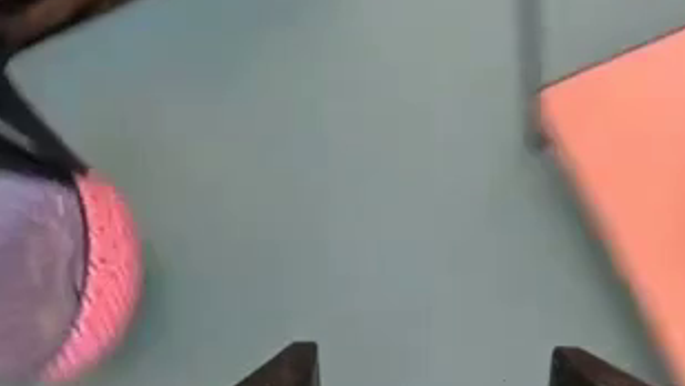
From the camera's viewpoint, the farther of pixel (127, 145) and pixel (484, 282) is pixel (127, 145).
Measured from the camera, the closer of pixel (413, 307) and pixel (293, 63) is pixel (413, 307).
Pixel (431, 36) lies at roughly 0.439 meters from the camera.
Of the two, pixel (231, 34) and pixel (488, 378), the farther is pixel (231, 34).
